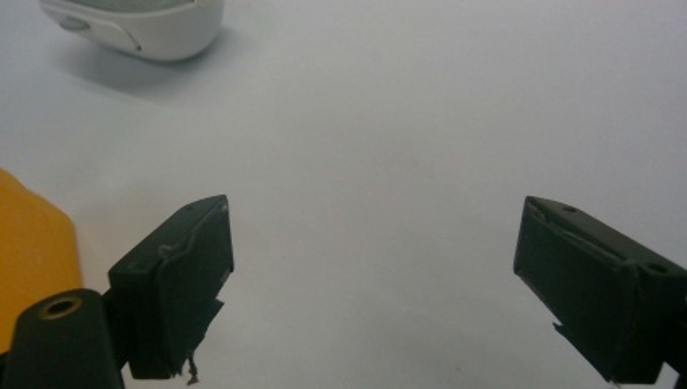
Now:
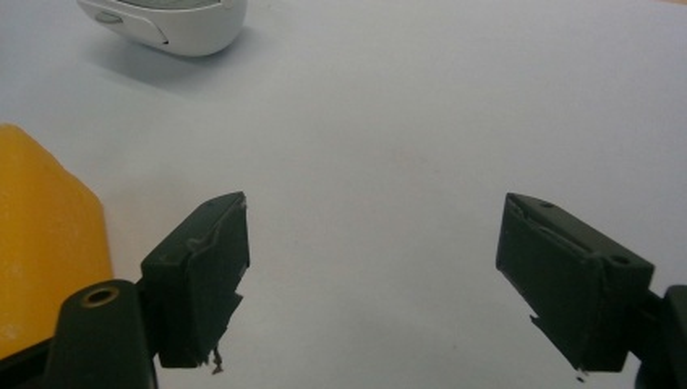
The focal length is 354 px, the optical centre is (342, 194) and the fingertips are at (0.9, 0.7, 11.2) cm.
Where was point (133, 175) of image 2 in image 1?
[107, 190]
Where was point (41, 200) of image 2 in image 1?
out of view
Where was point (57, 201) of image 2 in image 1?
[14, 225]
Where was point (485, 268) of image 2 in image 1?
[494, 272]
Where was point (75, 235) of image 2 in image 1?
[36, 261]
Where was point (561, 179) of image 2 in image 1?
[565, 178]
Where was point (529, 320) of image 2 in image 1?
[552, 327]
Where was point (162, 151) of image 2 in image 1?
[138, 163]
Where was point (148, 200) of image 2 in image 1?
[123, 216]
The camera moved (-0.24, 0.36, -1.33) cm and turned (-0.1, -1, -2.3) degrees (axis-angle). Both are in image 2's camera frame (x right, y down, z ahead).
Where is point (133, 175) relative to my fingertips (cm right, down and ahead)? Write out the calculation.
In image 1: (107, 190)
Lens distortion: small
Without the rotation = (107, 190) rotated by (0.1, 1, 2.3) degrees = (116, 180)
Disparity in x = 116 - 133 = -17 px
Pixels from centre = 116 - 342 = -226 px
Depth = (focal length * move right - pixels from centre * move ahead) / disparity = (354 * (-0.24) - (-226) * (-1.33)) / (-17) = (-84.96 - 300.58) / (-17) = -385.54 / (-17) = 22.7 cm
Right of the camera ~ -13.6 cm
Down from the camera ~ -1.2 cm
Offset = (right, down, depth) - fingertips = (-13.6, -1.2, 22.7) - (0.9, 0.7, 11.2) = (-14.5, -1.9, 11.5) cm
Is that point where the fingertips would close? no
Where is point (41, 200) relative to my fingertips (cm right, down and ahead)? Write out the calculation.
In image 1: out of view, so can't triangulate
Depth by eye ~ 14.8 cm
Right of the camera ~ -12.8 cm
Down from the camera ~ 0.3 cm
Offset = (right, down, depth) - fingertips = (-12.8, 0.3, 14.8) - (0.9, 0.7, 11.2) = (-13.7, -0.4, 3.6) cm
Is that point where the fingertips would close? no
